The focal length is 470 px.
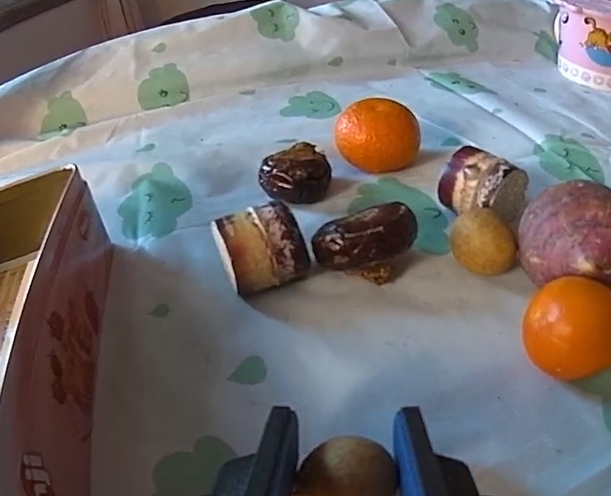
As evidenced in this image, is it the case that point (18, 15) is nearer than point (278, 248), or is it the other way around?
point (278, 248)

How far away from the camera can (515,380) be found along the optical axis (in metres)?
0.136

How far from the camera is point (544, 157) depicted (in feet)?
0.809

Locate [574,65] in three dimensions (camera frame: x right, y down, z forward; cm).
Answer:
(25.3, -18.7, 37.3)

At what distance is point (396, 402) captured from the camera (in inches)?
5.35

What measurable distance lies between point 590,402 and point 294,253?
0.380 feet

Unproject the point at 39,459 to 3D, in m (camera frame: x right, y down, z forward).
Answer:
(-0.073, 0.053, 0.100)

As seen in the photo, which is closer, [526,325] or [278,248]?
[526,325]

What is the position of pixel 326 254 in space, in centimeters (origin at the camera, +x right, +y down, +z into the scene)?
(0.8, 0.2, 17.0)

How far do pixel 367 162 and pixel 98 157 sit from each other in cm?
18.7

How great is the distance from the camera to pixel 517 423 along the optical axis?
123 mm

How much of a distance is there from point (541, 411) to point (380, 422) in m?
0.052

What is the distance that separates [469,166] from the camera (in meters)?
0.192

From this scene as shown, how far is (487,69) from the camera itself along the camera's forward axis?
0.391m

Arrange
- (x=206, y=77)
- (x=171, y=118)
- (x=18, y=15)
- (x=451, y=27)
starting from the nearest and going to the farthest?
1. (x=171, y=118)
2. (x=206, y=77)
3. (x=451, y=27)
4. (x=18, y=15)

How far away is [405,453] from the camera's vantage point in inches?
3.66

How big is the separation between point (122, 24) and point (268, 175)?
2236mm

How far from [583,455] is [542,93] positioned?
326mm

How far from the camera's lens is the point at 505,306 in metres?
0.163

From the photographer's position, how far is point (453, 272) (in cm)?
18.1

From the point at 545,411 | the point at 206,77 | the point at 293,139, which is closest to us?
the point at 545,411

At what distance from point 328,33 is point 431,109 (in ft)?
0.456
